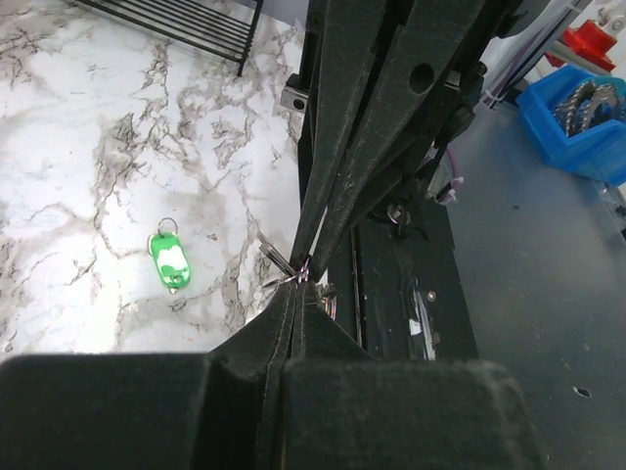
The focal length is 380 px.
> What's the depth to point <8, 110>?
31.7 centimetres
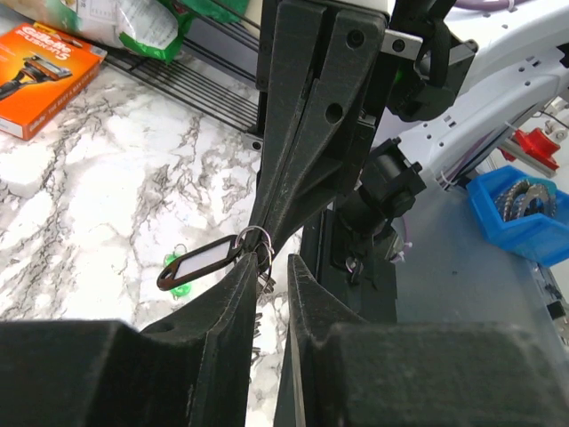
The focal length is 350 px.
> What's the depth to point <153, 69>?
56.6 centimetres
